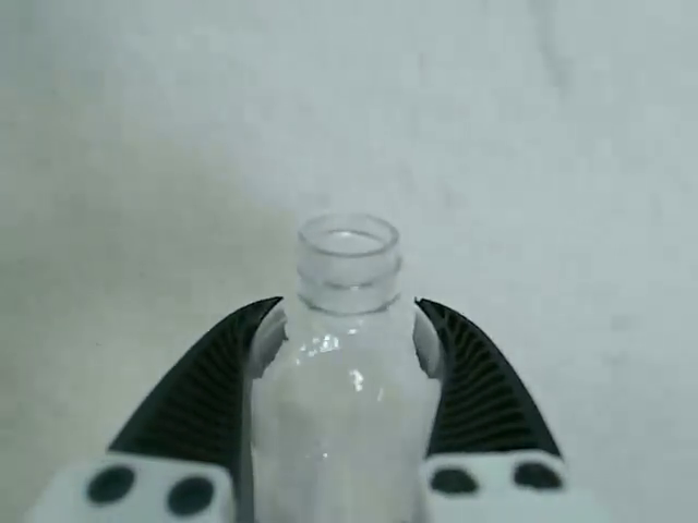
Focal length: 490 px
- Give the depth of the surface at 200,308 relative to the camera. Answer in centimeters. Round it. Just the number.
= 19
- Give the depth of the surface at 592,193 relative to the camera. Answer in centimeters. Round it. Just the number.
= 18
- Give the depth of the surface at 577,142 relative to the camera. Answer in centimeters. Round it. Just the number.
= 17
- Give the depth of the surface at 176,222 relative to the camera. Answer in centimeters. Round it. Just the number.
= 18
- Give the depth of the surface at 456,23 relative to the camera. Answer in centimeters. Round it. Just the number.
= 16
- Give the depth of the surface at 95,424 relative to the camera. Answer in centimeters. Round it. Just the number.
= 20
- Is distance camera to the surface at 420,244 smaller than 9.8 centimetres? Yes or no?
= No.
